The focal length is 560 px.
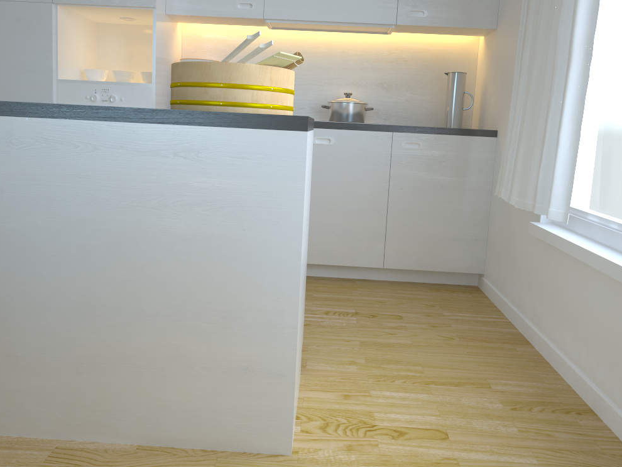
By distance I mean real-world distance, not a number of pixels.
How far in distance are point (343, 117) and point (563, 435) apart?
2254mm

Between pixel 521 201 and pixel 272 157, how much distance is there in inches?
53.6

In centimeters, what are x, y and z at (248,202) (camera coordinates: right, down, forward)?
(-17, -8, 148)

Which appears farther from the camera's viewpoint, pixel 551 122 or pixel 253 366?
pixel 551 122

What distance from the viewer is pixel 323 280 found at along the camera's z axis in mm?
3398

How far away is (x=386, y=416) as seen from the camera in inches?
73.1

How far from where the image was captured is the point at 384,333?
258 cm

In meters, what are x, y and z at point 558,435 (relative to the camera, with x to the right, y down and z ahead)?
(0.78, 0.63, 1.80)

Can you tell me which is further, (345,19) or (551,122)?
(345,19)

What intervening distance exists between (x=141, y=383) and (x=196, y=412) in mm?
174

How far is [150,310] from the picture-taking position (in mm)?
1546

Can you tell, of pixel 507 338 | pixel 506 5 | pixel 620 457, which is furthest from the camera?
pixel 506 5

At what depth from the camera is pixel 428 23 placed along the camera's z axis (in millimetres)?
3262

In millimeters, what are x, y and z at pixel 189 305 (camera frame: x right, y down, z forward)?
(-334, 197, 1541)

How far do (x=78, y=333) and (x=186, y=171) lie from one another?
55cm

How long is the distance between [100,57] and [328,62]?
1559mm

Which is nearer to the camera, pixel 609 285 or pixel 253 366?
pixel 253 366

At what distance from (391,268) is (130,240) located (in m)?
2.18

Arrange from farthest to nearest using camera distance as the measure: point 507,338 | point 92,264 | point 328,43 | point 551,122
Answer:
point 328,43
point 507,338
point 551,122
point 92,264

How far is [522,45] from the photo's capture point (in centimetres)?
264

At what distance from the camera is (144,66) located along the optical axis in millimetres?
3732

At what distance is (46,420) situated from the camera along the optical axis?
5.31ft

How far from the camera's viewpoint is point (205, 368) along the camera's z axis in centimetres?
157
